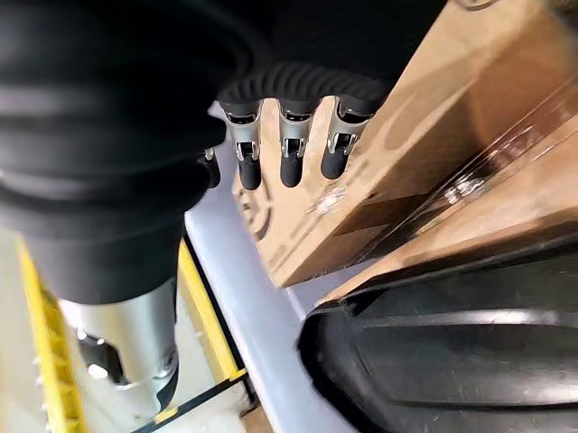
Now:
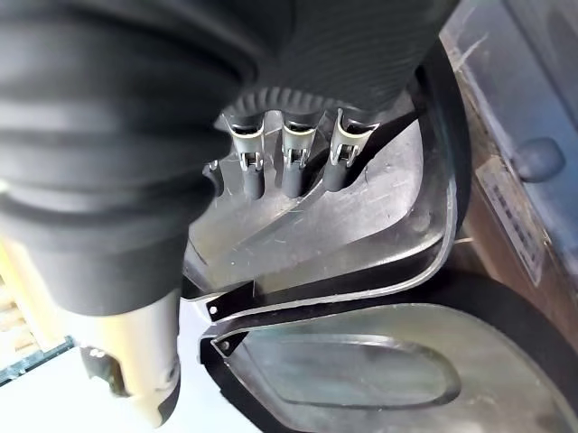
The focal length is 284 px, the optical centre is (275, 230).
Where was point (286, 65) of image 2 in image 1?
on the gripper
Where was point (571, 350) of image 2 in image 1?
out of view
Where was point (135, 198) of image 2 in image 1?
on the gripper
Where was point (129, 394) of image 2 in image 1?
on the gripper
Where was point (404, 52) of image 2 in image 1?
on the gripper
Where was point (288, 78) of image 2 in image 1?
on the gripper
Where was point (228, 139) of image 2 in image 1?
on the gripper
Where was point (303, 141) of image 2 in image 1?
moved
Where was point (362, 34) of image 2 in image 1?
on the gripper
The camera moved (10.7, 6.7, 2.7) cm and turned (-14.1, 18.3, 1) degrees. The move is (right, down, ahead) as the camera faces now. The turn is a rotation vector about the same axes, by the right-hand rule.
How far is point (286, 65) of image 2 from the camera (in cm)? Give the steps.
Match in image 1: it moves with the camera, so can't triangulate
Depth by eye ≈ 6.1 cm
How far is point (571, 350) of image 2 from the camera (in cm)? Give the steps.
Match in image 1: out of view, so can't triangulate
Depth by eye ≈ 12.9 cm
